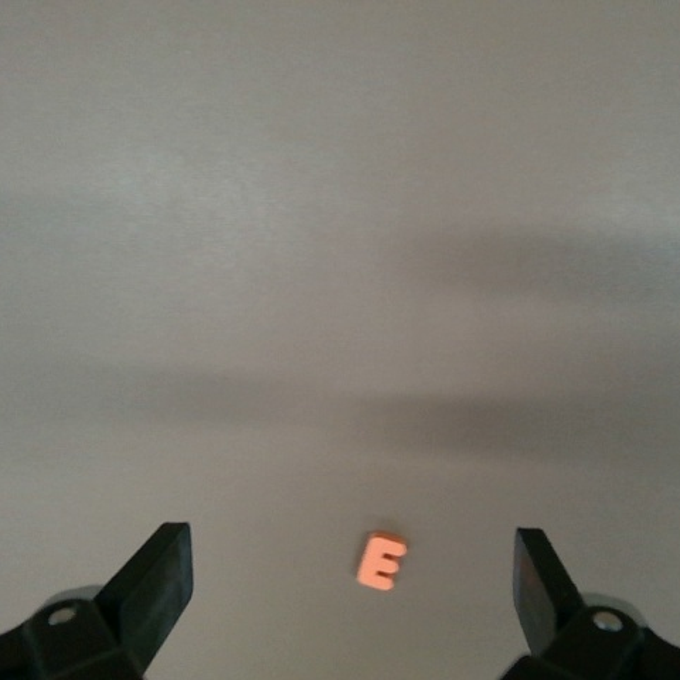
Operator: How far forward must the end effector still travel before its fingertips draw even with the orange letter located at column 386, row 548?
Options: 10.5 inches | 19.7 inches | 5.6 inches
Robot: 5.6 inches
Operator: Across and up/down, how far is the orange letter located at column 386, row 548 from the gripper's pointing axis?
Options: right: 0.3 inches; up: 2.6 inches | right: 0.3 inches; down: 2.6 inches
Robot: right: 0.3 inches; down: 2.6 inches
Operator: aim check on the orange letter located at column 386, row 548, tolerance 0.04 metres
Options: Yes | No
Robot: No
